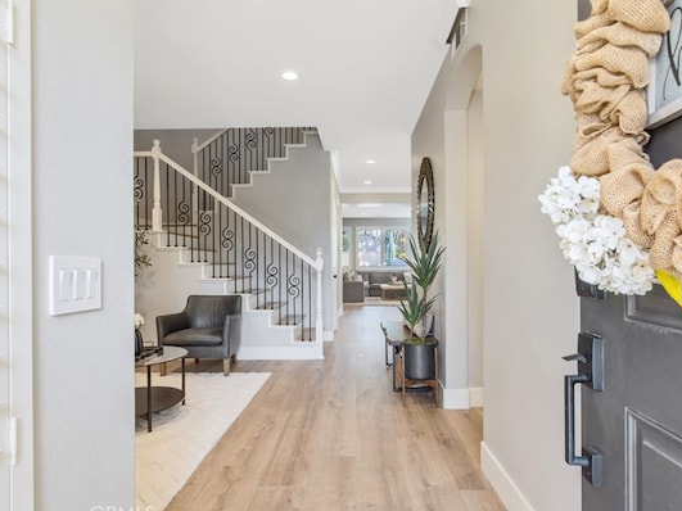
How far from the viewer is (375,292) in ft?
43.3

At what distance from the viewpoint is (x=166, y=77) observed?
355 centimetres

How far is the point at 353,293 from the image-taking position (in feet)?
38.4

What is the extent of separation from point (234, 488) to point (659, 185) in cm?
232

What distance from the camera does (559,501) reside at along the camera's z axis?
1.46 metres

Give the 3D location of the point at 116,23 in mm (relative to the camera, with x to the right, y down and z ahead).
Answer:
(-605, -625, 1076)

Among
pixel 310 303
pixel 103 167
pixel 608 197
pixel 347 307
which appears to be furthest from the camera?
pixel 347 307

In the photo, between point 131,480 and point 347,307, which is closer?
point 131,480

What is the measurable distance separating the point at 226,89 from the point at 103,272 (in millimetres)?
3250

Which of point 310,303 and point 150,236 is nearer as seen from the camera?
point 150,236

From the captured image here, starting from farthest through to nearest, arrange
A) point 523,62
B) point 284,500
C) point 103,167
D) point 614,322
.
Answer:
point 284,500, point 523,62, point 103,167, point 614,322

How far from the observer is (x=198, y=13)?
2597mm

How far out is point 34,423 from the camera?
2.60ft

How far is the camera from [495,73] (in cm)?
207

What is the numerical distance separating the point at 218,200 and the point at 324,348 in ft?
8.74

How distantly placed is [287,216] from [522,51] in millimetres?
5097

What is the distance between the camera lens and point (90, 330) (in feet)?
3.20

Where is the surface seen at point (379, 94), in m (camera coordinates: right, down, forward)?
(0.38, -1.57, 3.86)

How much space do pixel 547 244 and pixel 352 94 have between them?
114 inches

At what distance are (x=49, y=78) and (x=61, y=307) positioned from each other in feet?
1.58

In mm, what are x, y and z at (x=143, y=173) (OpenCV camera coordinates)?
(-3132, -1295, 6352)

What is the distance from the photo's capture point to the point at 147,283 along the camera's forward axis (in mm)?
5197

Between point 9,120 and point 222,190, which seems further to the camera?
point 222,190
